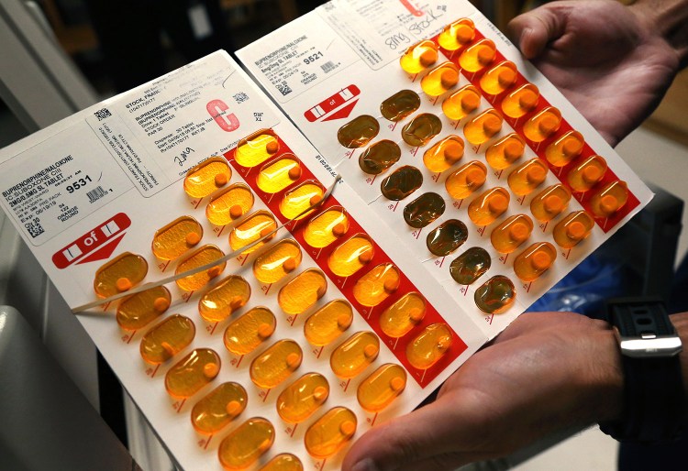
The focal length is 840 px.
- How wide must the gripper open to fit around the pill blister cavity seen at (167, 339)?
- The span of the pill blister cavity seen at (167, 339) from edge to edge is 1.2cm.
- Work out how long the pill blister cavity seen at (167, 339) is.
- The actual length of the pill blister cavity seen at (167, 339) is close to 2.2cm.
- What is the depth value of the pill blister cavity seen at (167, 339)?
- The picture puts the pill blister cavity seen at (167, 339) at a depth of 30.1cm.
